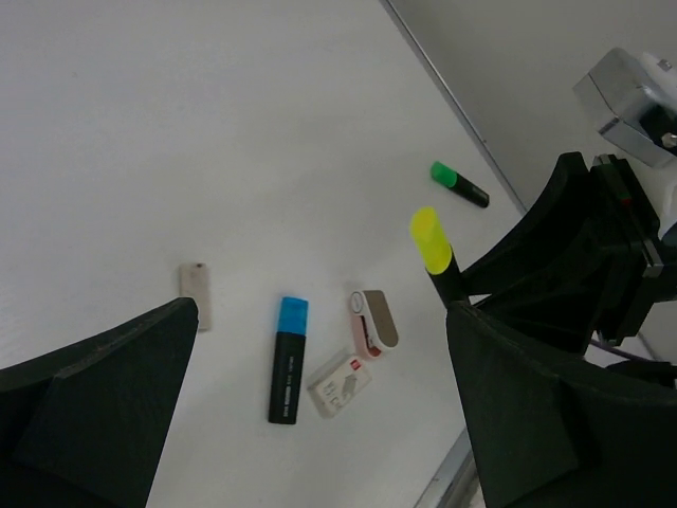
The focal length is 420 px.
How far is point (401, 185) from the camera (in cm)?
51.4
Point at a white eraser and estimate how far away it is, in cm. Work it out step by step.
Pixel: (344, 376)
Endpoints: (315, 404), (360, 360)
Size in the image = √((360 - 315)² + (404 - 360)²) = 63 px
Physical size ≈ 5.6 cm
Distance from the camera = focal length × physical size / size in the image = 420 × 5.6 / 63 = 37.3 cm
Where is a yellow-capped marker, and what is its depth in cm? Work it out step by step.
Pixel: (426, 230)
Endpoints: (417, 211), (444, 270)
Size in the image = √((444 - 417)² + (270 - 211)²) = 65 px
Physical size ≈ 3.8 cm
Distance from the camera = focal length × physical size / size in the image = 420 × 3.8 / 65 = 24.6 cm
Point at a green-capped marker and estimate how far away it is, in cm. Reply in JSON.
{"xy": [442, 175], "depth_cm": 54.6}
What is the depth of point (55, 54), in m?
0.334
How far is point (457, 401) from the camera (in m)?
0.447
